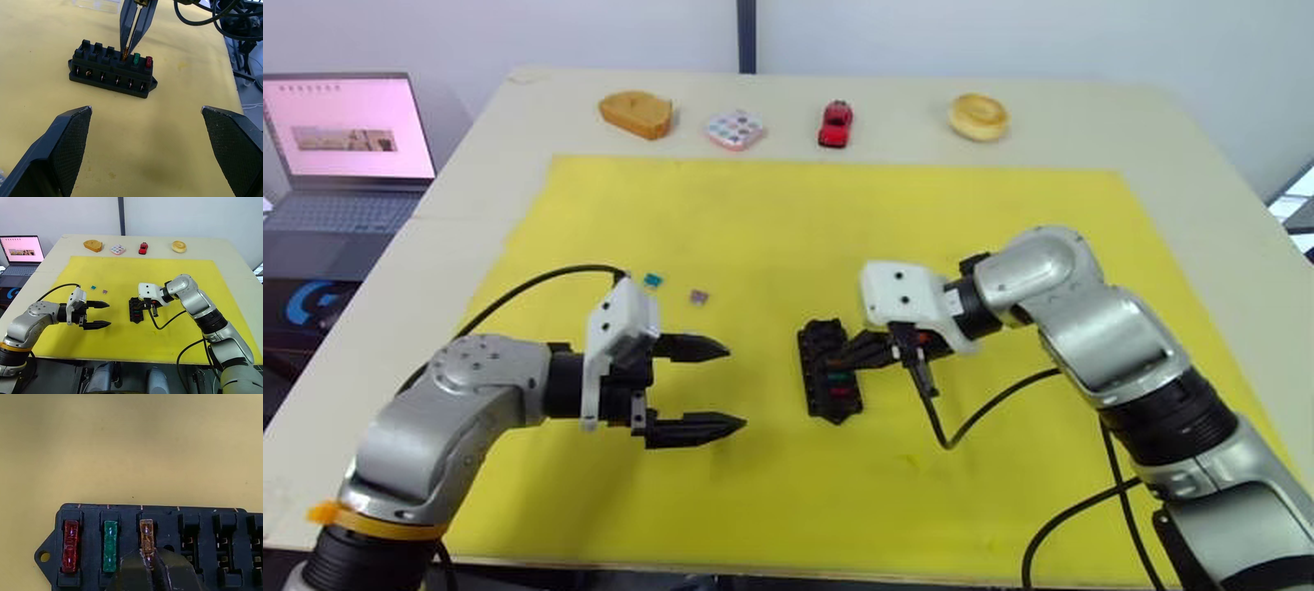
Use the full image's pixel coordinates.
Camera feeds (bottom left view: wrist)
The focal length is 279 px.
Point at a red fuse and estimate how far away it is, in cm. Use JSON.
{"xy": [70, 546], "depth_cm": 10.9}
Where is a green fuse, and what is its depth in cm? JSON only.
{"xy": [110, 546], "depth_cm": 11.2}
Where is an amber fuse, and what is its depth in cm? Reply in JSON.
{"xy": [146, 534], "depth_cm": 11.3}
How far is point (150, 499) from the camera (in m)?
0.150
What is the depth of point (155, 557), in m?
0.095
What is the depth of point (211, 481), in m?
0.158
